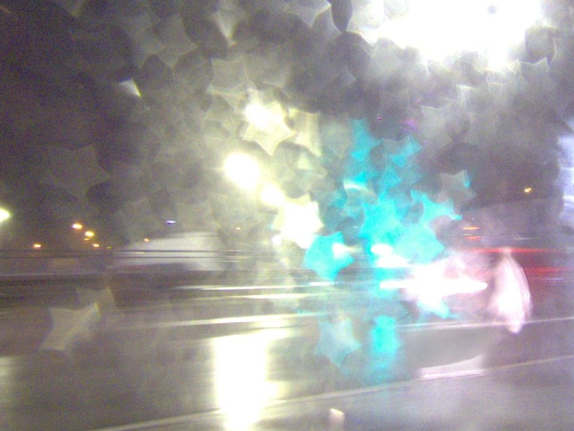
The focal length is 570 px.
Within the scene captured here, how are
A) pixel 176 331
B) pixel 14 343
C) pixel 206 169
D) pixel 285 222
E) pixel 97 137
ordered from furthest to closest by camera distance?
pixel 285 222, pixel 206 169, pixel 97 137, pixel 176 331, pixel 14 343

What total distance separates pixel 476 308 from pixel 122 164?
25.8 feet

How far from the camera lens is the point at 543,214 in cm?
3587

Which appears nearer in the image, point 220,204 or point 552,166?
point 220,204

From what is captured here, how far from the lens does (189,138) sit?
13611 millimetres

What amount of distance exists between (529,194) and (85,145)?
30474 millimetres

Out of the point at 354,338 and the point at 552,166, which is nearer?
the point at 354,338

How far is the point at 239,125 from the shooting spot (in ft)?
45.9

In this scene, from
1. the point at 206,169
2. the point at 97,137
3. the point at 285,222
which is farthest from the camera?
the point at 285,222

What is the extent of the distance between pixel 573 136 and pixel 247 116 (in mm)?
11781

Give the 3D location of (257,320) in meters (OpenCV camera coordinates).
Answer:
(-0.52, 1.87, 10.66)

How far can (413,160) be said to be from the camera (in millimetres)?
15583

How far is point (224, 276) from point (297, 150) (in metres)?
3.78

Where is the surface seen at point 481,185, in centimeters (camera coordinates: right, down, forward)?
(1462, -226, 4156)

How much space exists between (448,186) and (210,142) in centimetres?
3008

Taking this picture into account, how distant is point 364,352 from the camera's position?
24.7ft

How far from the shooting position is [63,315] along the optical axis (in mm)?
10858

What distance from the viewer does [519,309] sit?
38.6ft

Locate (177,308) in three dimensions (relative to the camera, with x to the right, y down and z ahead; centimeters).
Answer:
(-211, 177, 1170)

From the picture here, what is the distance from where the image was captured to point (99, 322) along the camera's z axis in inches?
422

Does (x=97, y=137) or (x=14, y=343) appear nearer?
(x=14, y=343)

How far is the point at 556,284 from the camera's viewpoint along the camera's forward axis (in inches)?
477

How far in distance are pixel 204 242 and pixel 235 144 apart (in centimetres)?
445
